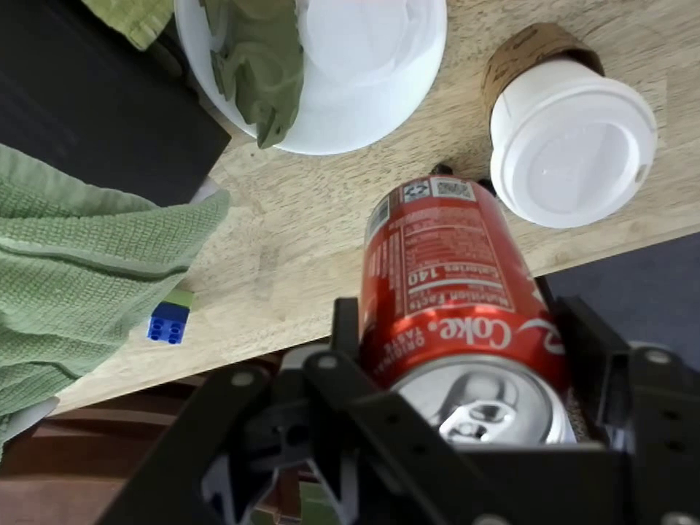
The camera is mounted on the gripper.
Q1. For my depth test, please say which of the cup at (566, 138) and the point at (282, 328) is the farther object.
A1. The point at (282, 328) lies farther out.

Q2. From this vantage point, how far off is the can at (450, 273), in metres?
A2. It's 0.146 m away.

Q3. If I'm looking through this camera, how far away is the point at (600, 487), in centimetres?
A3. Approximately 8.5 cm.

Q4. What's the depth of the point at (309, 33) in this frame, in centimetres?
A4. Looks like 33.8 cm.

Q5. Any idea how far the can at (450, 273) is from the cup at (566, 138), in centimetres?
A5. I get 17.7 cm.

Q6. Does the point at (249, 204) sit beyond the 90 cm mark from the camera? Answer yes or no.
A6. No.

